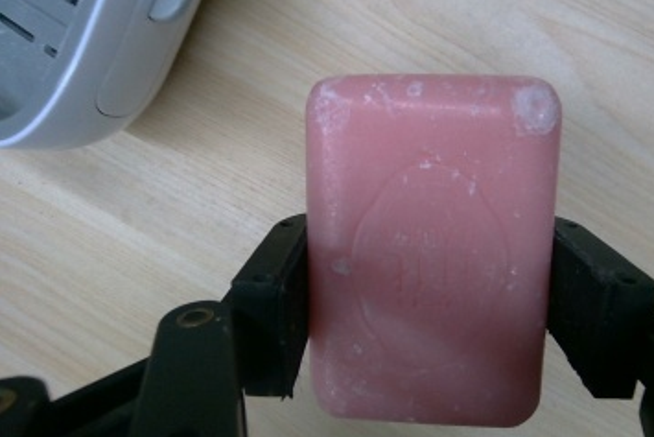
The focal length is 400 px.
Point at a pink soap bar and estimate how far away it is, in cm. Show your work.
Pixel: (433, 148)
Edges: (310, 250), (549, 250)
Span in the image = 549 - 310 = 239 px
Actual span ≈ 4.9 cm
Depth = focal length · actual span / span in the image = 400 · 4.9 / 239 = 8.2 cm
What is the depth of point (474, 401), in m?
0.084
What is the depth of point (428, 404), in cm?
8.5
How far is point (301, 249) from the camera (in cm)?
8.3
